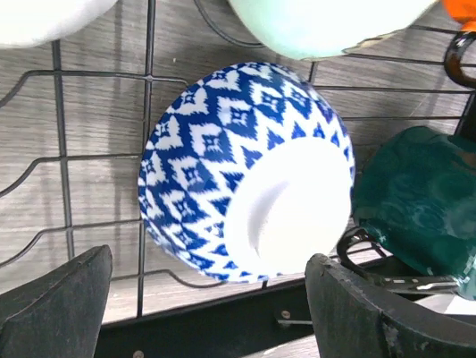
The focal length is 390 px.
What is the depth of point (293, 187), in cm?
15.7
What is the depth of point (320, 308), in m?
0.129
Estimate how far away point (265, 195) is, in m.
0.158
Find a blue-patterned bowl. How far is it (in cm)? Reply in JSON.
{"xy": [246, 173], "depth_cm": 15.7}
